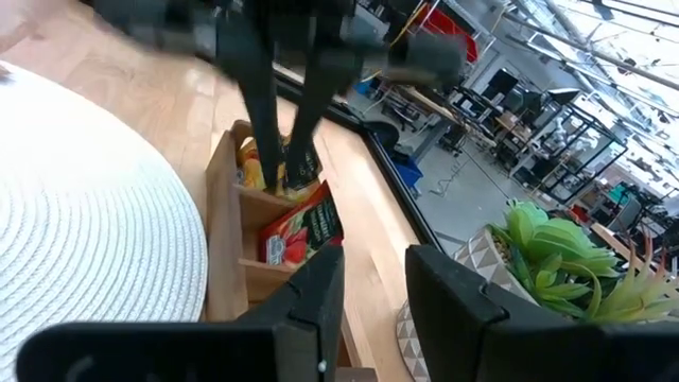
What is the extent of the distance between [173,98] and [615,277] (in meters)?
0.466

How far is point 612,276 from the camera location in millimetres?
249

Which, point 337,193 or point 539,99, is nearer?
point 337,193

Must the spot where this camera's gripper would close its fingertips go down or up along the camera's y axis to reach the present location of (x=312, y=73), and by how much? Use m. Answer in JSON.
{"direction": "up", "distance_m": 0.081}

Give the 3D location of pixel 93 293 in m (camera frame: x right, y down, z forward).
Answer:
(-0.143, 0.058, 0.196)

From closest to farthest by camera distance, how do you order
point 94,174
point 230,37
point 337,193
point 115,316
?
point 230,37 < point 115,316 < point 94,174 < point 337,193

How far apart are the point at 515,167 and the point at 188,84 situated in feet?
16.231

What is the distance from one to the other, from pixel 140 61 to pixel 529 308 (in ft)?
1.645

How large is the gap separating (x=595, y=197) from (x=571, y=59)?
1844 millimetres

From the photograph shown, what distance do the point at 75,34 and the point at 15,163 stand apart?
0.243 meters

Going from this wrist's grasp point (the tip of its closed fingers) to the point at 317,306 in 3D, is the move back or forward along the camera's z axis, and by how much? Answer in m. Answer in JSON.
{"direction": "back", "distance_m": 0.046}

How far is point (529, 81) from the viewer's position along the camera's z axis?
4.631 meters

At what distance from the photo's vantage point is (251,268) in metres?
0.221

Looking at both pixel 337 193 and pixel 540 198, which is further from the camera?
pixel 540 198

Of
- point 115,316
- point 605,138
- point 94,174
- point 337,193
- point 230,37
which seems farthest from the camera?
point 605,138

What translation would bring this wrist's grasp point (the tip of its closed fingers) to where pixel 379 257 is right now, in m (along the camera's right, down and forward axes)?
(0.033, 0.057, 0.290)

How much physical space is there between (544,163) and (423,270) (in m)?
5.196

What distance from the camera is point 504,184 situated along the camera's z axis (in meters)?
4.585

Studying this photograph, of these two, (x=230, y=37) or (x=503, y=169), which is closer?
(x=230, y=37)

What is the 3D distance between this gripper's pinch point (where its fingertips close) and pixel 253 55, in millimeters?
122

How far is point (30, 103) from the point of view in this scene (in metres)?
0.275

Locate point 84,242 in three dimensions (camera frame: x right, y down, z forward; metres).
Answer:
(-0.163, 0.031, 0.215)

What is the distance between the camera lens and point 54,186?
23.2 centimetres

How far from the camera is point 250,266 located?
0.720 ft

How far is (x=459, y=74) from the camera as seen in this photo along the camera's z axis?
18.3 centimetres

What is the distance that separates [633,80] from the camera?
14.011 feet

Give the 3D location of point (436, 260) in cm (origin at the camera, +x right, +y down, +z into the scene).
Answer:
(2.4, 1.7, 8.7)
